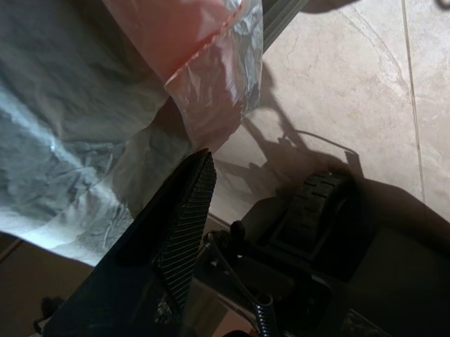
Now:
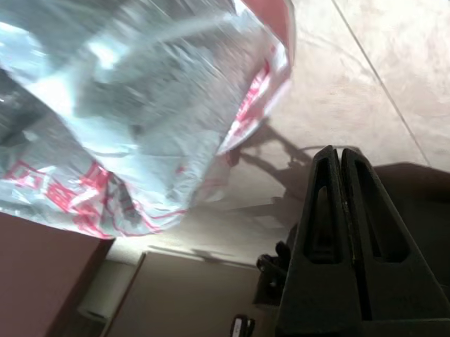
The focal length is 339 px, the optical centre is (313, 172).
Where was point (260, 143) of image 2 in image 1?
[258, 107]
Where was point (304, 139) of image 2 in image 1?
[305, 122]
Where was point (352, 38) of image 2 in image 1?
[403, 39]
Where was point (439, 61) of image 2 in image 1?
out of view
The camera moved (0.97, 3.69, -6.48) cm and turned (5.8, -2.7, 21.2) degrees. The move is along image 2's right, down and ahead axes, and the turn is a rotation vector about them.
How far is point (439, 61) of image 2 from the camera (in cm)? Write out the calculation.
Same point in image 1: out of view, so can't triangulate
Estimated depth ≈ 38.6 cm
